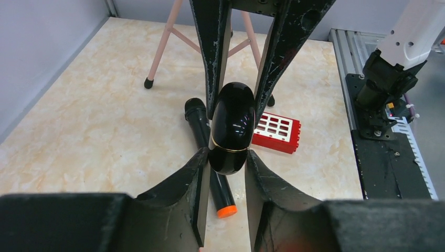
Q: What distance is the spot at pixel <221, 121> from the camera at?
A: Roughly 11.7 centimetres.
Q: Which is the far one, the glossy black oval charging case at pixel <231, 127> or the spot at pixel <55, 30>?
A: The spot at pixel <55, 30>.
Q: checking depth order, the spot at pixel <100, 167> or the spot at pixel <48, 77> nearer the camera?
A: The spot at pixel <100, 167>.
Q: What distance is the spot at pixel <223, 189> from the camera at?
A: Roughly 37.6 centimetres.
